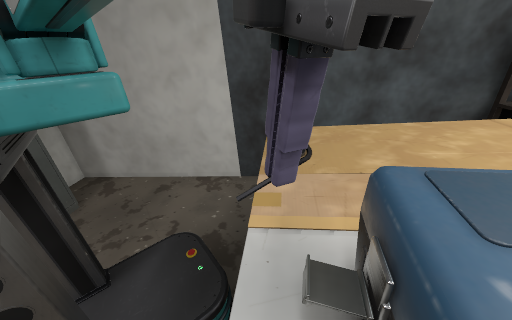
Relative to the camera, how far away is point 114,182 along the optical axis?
216.4 cm

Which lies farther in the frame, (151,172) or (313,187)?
(151,172)

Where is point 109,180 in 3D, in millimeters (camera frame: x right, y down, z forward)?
(-1569, 220, 2212)

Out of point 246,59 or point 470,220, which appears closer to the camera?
point 470,220

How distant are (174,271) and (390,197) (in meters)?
0.962

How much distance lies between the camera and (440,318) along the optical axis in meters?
0.093

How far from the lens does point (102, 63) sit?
20.09 inches

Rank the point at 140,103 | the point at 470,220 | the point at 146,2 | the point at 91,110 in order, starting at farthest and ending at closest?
the point at 140,103 → the point at 146,2 → the point at 91,110 → the point at 470,220

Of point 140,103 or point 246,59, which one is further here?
point 140,103

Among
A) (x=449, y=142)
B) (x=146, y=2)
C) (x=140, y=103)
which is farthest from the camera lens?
(x=140, y=103)

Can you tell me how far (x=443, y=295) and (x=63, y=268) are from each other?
1.048 m

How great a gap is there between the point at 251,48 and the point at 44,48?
1.335 meters

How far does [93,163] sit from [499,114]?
11.827 ft

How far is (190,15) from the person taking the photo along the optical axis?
4.886 ft

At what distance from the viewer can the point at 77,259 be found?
0.749m

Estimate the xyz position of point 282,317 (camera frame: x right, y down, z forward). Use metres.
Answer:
(0.032, 0.189, 0.247)

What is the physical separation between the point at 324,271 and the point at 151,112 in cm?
203.6

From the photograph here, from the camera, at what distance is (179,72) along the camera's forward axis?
5.514 ft

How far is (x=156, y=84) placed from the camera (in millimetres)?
1749

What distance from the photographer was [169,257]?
947 mm

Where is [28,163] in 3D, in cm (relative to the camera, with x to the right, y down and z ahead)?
(-66.0, 1.0, 59.9)

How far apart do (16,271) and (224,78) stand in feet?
5.098

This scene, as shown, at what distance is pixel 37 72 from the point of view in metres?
0.421
